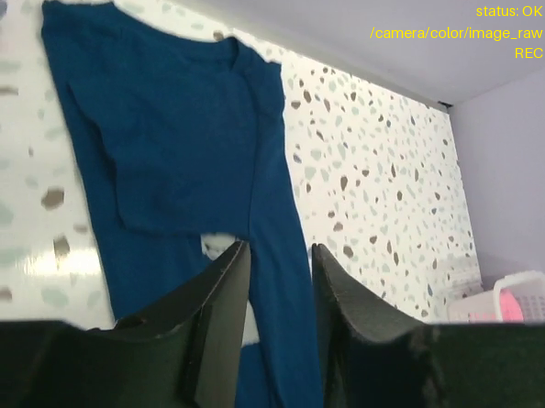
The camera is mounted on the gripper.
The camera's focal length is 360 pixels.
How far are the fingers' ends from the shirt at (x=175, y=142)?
roughly 10.4 inches

